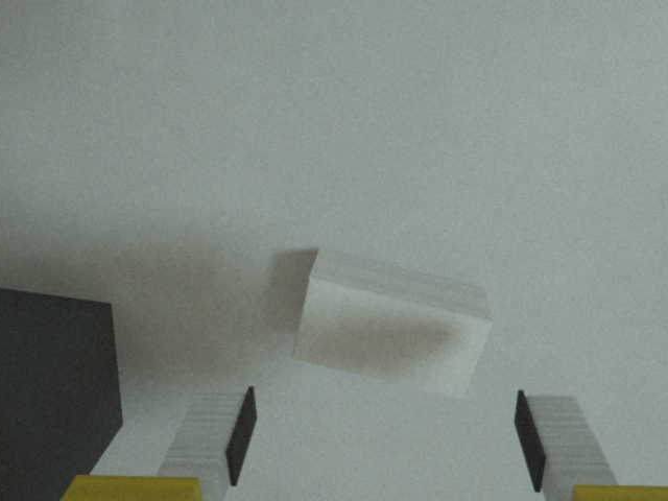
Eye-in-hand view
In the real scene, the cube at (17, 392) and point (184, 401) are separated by 7 cm, point to point.
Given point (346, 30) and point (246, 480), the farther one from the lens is point (246, 480).
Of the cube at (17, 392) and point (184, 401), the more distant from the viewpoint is point (184, 401).
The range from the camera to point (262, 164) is 17 cm.
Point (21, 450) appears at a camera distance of 16 cm.
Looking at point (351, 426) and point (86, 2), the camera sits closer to point (86, 2).
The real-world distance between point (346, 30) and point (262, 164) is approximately 5 cm.
